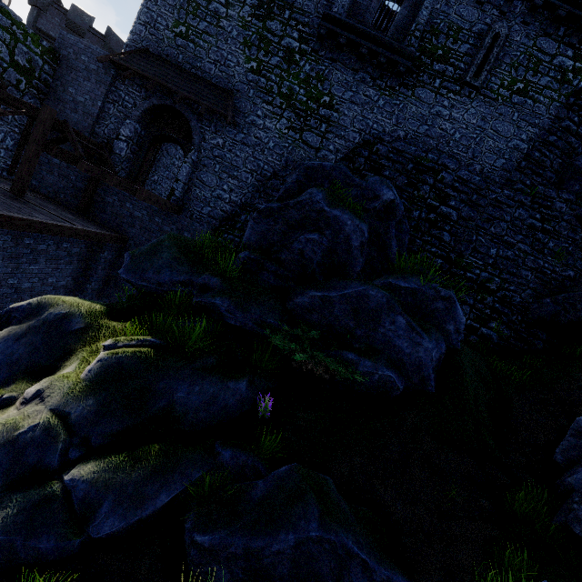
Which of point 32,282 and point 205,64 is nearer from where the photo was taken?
point 32,282

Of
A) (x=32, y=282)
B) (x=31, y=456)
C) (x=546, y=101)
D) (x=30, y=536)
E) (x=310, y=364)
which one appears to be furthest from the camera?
(x=546, y=101)

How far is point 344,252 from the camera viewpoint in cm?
910

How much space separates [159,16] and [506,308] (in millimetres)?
19232

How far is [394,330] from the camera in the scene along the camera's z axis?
7688 millimetres

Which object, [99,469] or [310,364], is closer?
[99,469]

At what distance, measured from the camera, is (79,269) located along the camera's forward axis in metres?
12.4

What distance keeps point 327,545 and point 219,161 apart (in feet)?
44.2

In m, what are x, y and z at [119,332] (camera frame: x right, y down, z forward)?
(-3.94, 0.95, 6.68)

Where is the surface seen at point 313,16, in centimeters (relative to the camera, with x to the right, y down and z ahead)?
(95, -1163, 1234)

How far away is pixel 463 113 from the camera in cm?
1222

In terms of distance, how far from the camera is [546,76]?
39.1 feet

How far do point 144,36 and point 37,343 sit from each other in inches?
555

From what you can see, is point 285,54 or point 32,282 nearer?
point 32,282

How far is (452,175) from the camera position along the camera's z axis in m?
12.0

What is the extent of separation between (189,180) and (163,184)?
555 centimetres

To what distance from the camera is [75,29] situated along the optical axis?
24641 mm

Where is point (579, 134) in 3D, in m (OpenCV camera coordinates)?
(11.80, -6.41, 11.89)

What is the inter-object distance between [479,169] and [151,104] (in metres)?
14.5

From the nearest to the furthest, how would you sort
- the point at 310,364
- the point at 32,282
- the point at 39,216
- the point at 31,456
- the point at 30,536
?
the point at 30,536 → the point at 31,456 → the point at 310,364 → the point at 39,216 → the point at 32,282

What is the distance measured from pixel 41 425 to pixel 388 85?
615 inches

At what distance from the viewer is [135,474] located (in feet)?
16.1

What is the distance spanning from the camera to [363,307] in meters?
7.77
